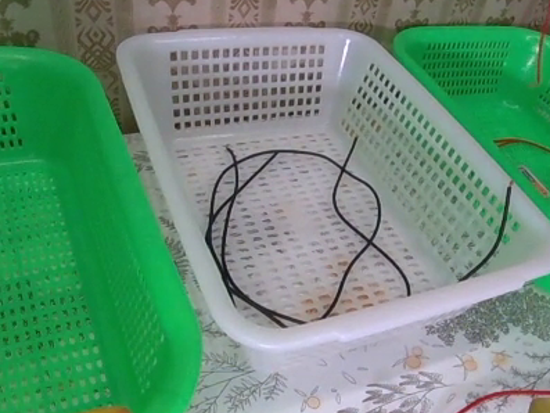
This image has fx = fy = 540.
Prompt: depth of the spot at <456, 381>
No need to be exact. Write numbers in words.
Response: forty centimetres

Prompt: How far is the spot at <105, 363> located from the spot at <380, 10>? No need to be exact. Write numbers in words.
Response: forty-seven centimetres

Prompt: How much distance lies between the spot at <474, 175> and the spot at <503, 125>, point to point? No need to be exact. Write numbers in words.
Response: twenty-eight centimetres

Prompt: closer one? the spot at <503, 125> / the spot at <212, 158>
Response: the spot at <212, 158>

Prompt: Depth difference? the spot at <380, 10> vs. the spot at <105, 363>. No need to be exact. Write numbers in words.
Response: twenty-three centimetres

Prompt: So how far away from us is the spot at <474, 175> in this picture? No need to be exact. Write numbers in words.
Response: forty-four centimetres

